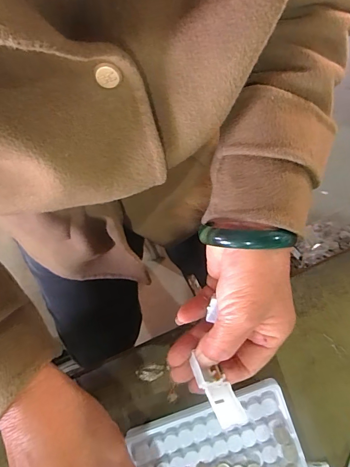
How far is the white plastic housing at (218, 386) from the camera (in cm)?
23.3
